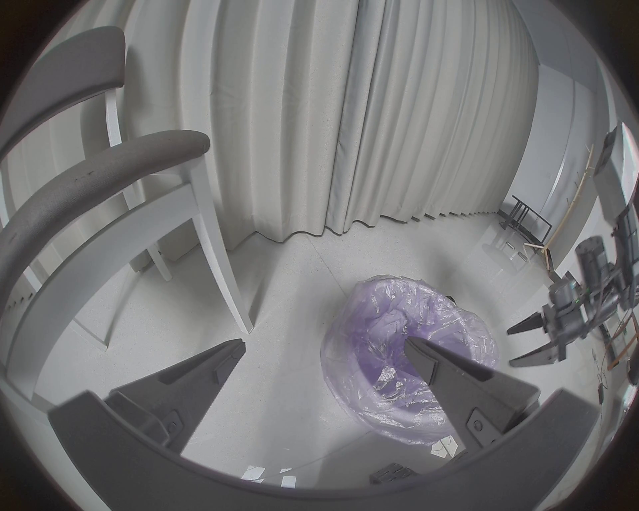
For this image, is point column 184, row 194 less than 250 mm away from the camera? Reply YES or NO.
YES.
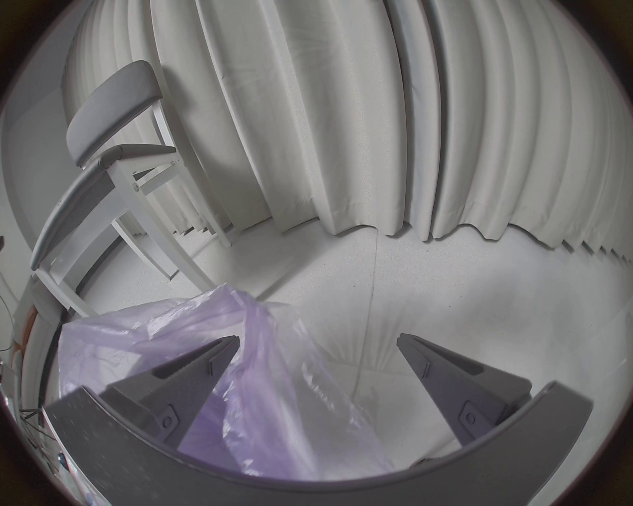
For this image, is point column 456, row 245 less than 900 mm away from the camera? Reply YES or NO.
YES.
